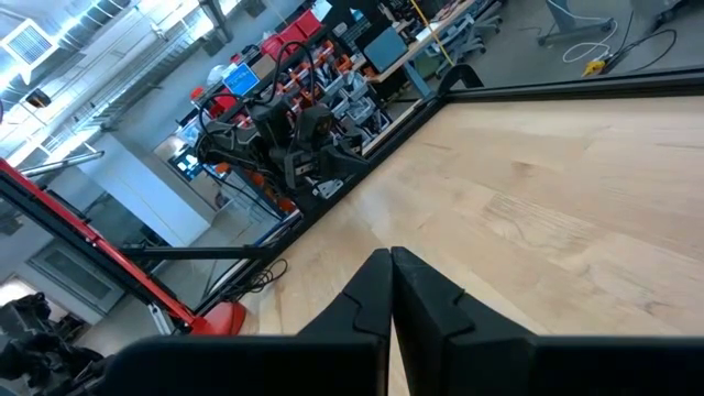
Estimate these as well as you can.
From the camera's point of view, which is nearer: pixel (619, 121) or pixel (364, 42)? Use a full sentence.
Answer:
Pixel (619, 121) and pixel (364, 42) differ in depth, and the closer of them is pixel (619, 121).
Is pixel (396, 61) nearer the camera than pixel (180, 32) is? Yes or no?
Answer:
Yes
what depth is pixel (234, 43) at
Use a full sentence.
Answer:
From where the picture was taken, pixel (234, 43) is about 4.99 meters away.
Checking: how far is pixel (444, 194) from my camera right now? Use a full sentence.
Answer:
The depth of pixel (444, 194) is 0.48 meters.
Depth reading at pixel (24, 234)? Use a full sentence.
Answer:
The distance between the lens and pixel (24, 234) is 4.72 meters.
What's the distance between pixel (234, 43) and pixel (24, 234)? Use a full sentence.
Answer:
The vector from pixel (234, 43) to pixel (24, 234) has a length of 3.84 meters.
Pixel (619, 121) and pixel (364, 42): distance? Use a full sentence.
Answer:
The distance separating pixel (619, 121) and pixel (364, 42) is roughly 2.16 meters.
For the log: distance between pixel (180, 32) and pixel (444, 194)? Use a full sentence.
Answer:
The real-world distance between pixel (180, 32) and pixel (444, 194) is approximately 5.33 meters.
